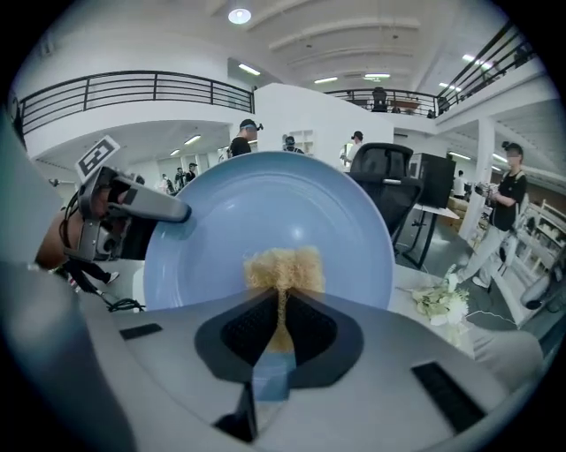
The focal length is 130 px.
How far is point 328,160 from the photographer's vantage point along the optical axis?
9.700ft

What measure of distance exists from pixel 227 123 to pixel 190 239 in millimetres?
4074

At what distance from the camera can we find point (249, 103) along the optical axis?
330.2 cm

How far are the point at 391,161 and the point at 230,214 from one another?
642 millimetres

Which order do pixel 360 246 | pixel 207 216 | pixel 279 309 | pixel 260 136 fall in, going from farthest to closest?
1. pixel 260 136
2. pixel 207 216
3. pixel 360 246
4. pixel 279 309

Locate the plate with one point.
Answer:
(264, 221)

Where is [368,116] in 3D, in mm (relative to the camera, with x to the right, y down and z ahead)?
(1858, -2299, 2157)

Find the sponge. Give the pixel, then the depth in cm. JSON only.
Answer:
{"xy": [283, 269], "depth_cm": 10.5}

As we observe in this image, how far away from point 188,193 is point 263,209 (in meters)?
0.10

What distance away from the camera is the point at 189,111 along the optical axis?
2.05 meters

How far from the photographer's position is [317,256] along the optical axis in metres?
0.11

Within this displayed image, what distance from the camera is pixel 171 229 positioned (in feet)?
0.47

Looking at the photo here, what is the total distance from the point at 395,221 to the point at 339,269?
2.525 ft

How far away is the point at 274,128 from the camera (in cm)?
314.7

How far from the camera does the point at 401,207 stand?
567mm

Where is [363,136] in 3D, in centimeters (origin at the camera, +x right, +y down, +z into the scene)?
(178.4, -189.7, 238.2)

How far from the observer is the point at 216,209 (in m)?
0.16

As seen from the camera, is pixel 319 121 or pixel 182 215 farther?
pixel 319 121

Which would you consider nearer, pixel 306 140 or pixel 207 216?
pixel 207 216
